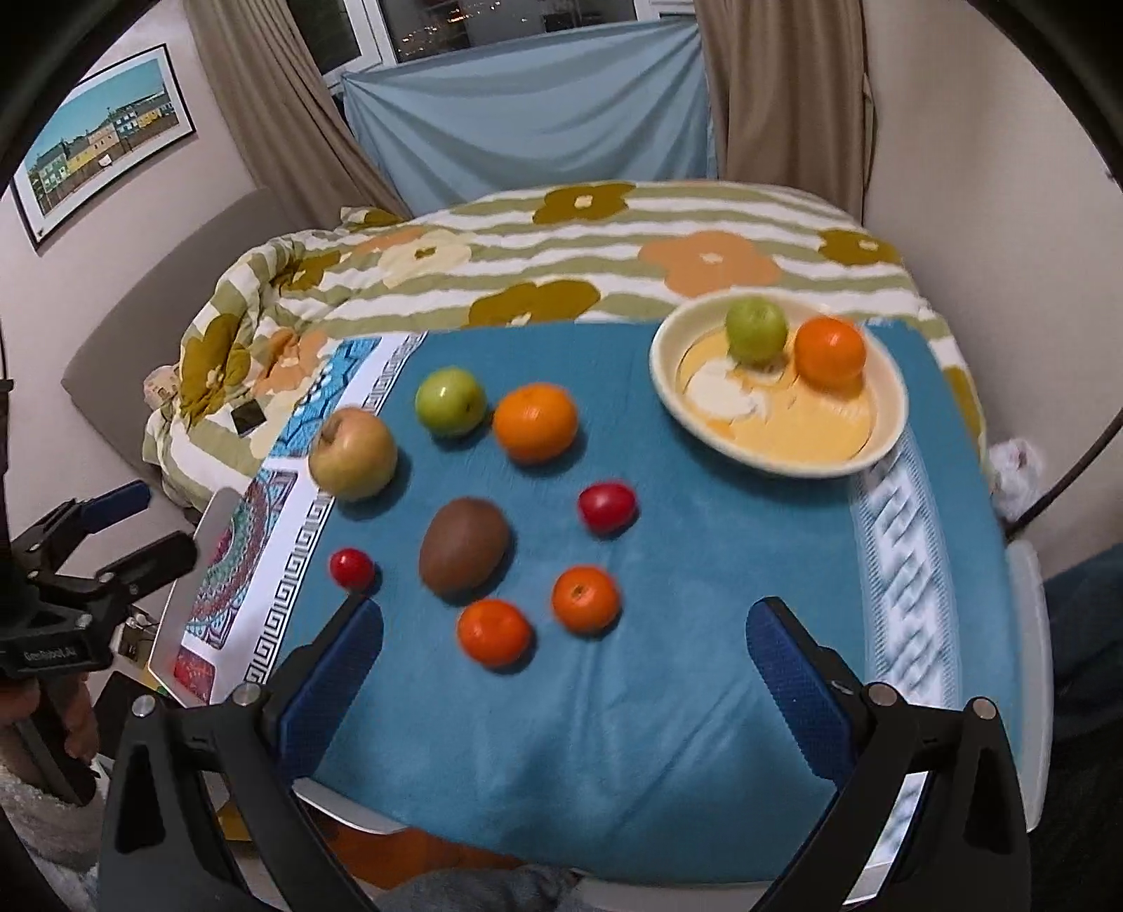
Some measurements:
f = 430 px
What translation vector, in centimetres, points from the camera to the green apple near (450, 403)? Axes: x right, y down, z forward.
(-8.1, -5.4, 30.0)
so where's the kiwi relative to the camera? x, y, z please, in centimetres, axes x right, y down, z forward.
(-5.5, 3.7, 23.9)
